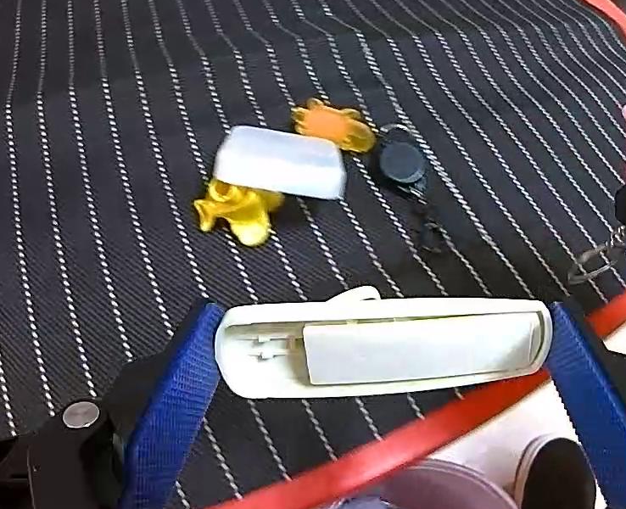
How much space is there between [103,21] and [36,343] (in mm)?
221

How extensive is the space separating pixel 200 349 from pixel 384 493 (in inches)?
21.35

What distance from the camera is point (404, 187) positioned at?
264 mm

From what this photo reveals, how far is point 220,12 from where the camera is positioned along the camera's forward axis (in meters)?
0.327

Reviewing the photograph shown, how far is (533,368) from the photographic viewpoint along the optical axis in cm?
11.0

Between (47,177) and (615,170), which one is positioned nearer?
(47,177)

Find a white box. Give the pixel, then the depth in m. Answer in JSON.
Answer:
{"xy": [283, 163], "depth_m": 0.223}

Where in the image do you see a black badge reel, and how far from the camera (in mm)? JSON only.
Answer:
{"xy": [400, 163], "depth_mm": 264}

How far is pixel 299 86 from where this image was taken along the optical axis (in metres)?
0.292

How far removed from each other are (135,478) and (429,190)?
8.94 inches

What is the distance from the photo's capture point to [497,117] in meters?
0.307

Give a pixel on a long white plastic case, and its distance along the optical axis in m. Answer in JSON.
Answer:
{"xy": [381, 347], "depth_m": 0.110}

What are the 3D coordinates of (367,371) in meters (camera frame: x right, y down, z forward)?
(0.011, 0.026, 0.112)

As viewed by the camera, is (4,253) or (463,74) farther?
(463,74)

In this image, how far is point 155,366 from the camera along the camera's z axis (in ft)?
0.312

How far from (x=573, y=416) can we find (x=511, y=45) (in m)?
0.333

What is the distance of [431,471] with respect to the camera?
0.462 metres

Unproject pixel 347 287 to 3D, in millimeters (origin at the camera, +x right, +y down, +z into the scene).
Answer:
(15, 15, 234)

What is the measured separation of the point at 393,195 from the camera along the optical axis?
10.43 inches

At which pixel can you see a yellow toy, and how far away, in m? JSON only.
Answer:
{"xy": [237, 209], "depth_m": 0.230}

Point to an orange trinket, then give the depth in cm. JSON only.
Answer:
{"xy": [334, 122], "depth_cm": 26.9}

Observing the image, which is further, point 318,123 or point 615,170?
point 615,170
